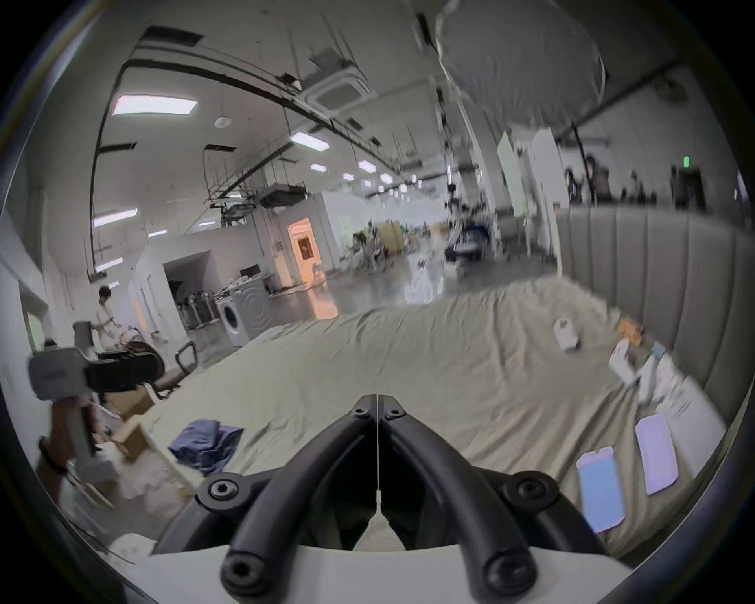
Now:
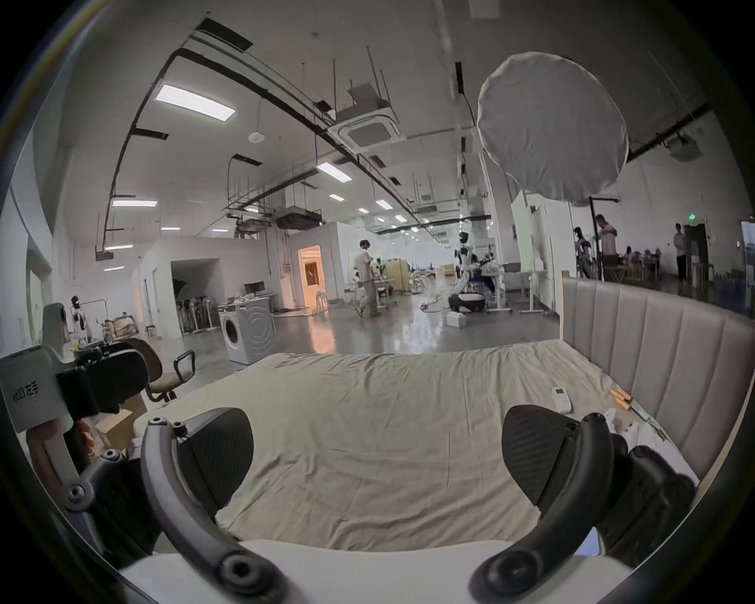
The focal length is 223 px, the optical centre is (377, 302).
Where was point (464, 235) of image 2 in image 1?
[452, 186]
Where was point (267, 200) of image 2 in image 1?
[247, 182]
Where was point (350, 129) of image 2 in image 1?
[317, 95]
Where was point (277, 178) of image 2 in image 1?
[254, 159]
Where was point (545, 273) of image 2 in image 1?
[540, 216]
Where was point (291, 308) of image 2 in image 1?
[289, 286]
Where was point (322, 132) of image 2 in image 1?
[290, 104]
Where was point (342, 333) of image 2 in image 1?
[343, 302]
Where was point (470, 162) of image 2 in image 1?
[449, 113]
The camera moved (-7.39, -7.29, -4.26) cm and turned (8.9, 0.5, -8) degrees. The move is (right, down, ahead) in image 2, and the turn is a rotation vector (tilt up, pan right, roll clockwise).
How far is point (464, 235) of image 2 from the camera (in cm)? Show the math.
Same point in image 1: (452, 186)
Lens distortion: too large to triangulate
Depth: about 391.3 cm
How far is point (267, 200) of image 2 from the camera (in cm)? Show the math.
Same point in image 1: (247, 182)
Lens distortion: too large to triangulate
Depth: about 691.0 cm
